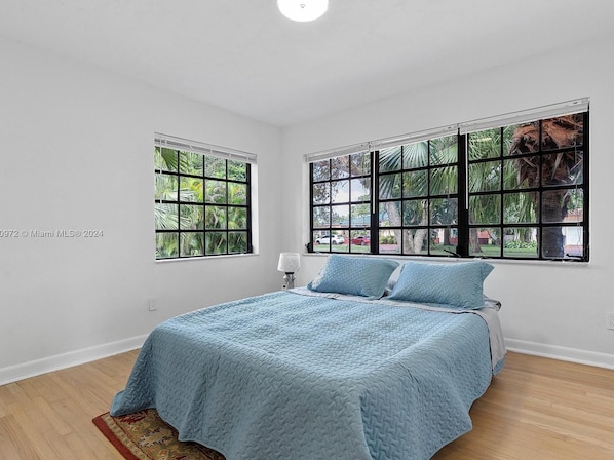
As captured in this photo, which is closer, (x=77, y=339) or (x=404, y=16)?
(x=404, y=16)

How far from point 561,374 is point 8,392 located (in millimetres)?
3903

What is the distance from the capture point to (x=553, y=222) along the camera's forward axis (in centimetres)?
310

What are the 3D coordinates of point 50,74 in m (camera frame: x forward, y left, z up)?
(2.86, 2.05, 1.24)

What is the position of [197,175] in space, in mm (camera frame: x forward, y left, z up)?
(4026, 1227, 613)

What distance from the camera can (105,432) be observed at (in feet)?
6.19

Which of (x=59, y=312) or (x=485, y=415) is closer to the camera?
(x=485, y=415)

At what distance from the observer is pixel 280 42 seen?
2750 millimetres

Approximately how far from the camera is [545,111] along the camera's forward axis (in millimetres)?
3047

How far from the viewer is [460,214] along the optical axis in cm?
353

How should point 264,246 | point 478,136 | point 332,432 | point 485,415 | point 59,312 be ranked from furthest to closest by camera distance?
1. point 264,246
2. point 478,136
3. point 59,312
4. point 485,415
5. point 332,432

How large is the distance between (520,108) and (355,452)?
10.2 ft

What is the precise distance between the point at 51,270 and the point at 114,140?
1239mm

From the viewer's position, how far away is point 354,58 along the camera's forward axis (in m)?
3.00

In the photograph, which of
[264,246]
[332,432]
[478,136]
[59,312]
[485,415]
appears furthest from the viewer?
[264,246]

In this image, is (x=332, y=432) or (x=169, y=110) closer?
(x=332, y=432)

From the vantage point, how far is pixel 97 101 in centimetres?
312

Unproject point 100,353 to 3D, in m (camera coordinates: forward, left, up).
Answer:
(3.08, 1.80, -1.07)

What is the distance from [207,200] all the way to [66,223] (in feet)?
4.92

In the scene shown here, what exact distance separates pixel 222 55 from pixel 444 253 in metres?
2.72

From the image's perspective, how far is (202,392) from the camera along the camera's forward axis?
1.71 m

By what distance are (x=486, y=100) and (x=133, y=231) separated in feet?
11.3

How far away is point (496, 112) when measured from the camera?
128 inches
